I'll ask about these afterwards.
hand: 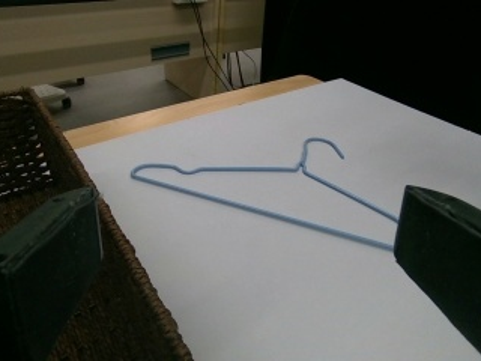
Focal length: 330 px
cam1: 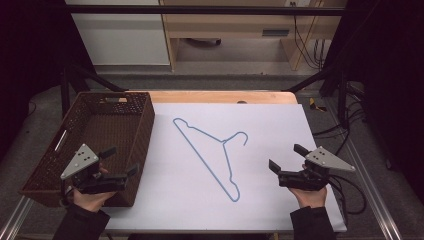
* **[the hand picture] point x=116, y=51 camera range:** 140 centimetres
